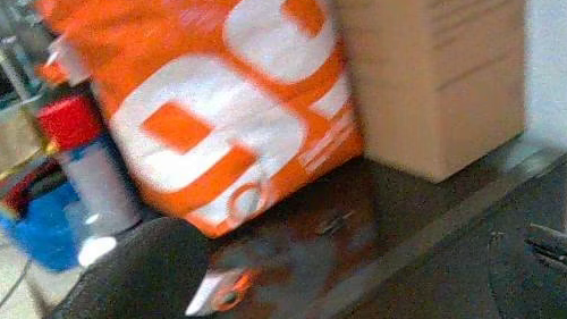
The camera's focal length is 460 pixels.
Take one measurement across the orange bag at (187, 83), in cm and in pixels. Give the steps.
True size ≈ 28.8 cm
Opposite edges: (110, 127), (328, 5)
Size in pixels = √((328 − 110)² + (127 − 5)²) = 250 px
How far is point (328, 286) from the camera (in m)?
0.465
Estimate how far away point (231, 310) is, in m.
0.468
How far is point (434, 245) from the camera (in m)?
0.479
